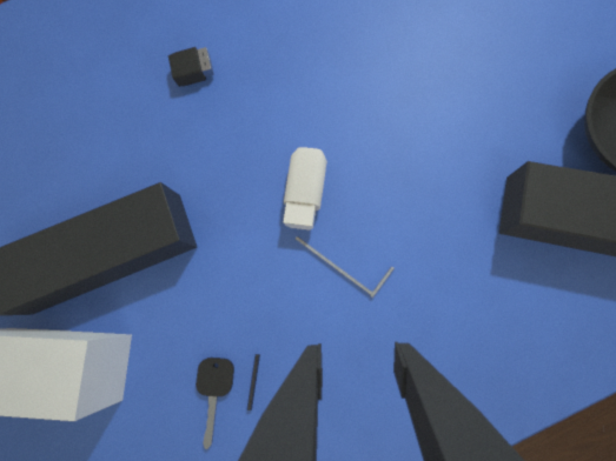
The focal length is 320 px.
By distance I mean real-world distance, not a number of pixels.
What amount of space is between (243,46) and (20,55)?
0.641 feet

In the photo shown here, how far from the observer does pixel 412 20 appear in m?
0.266

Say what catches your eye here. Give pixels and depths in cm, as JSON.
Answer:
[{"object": "hex key", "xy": [344, 273], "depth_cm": 22.2}, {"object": "block", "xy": [587, 211], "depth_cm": 18.9}, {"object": "plug", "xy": [304, 187], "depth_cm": 22.5}]

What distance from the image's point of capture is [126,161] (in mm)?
264

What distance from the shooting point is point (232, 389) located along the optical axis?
21.5 cm

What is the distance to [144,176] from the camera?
0.852ft

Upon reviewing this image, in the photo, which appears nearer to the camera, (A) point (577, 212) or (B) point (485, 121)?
(A) point (577, 212)

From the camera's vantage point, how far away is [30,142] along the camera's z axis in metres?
0.278

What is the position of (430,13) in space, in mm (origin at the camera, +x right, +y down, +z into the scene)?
(100, -175, 266)

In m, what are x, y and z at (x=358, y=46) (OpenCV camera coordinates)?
(0.042, -0.147, 0.266)

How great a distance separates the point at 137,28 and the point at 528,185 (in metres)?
0.332

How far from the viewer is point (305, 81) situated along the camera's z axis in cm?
26.4

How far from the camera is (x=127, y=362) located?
227mm

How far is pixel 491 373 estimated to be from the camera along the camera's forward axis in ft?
0.654

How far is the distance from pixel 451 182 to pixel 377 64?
0.370ft

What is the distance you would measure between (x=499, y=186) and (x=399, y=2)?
0.566ft
